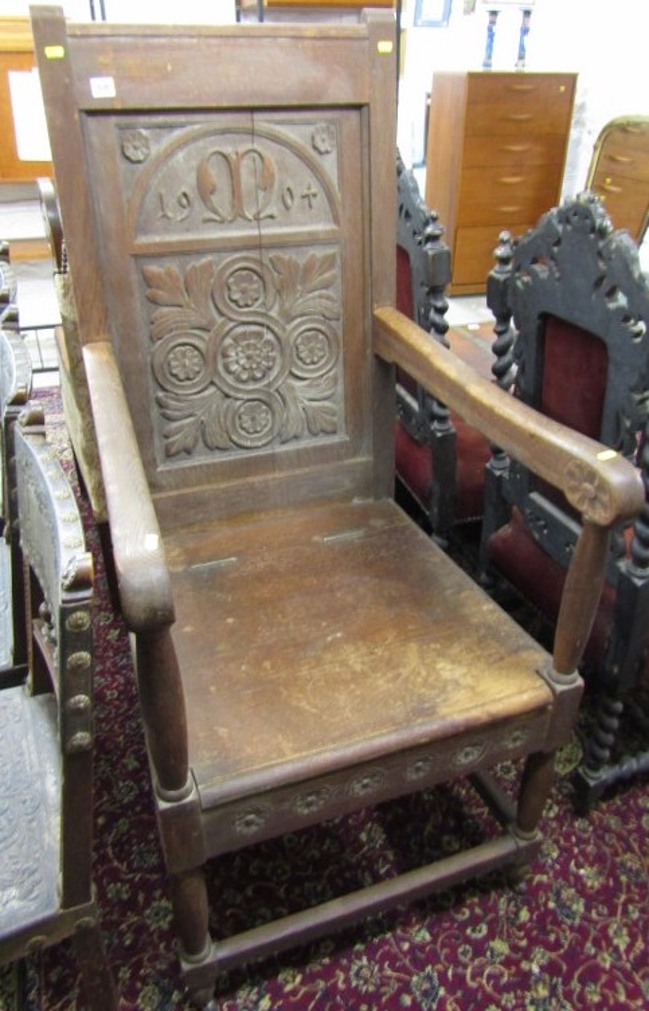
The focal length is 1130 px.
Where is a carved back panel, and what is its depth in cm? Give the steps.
Position in the image: (226, 255)
Opposite edges: (182, 34), (278, 501)
Size in pixels = sqrt((278 - 182)^2 + (501 - 34)^2) = 477 px
Real size: about 71.9 cm
Depth = focal length * real size / size in pixels = 1130 * 71.9 / 477 = 170.3 cm
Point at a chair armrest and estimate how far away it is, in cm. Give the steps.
Position in the image: (126, 498)
Opposite edges: (97, 343), (153, 630)
Size in pixels = sqrt((153 - 97)^2 + (630 - 343)^2) = 292 px
Real size: about 33.5 cm
Depth = focal length * real size / size in pixels = 1130 * 33.5 / 292 = 129.6 cm
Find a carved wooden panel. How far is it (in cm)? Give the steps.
Position in the image: (237, 281)
Opposite edges: (223, 117), (250, 450)
Size in pixels = sqrt((250 - 223)^2 + (450 - 117)^2) = 334 px
Real size: about 50.7 cm
Depth = focal length * real size / size in pixels = 1130 * 50.7 / 334 = 171.5 cm
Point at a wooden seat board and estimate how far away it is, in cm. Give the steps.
Position in the image: (336, 641)
Opposite edges: (172, 633), (546, 654)
Size in pixels = sqrt((546 - 172)^2 + (654 - 633)^2) = 375 px
Real size: about 51.9 cm
Depth = focal length * real size / size in pixels = 1130 * 51.9 / 375 = 156.4 cm
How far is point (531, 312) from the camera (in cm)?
175.1
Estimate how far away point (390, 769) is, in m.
1.448
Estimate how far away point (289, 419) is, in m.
1.806
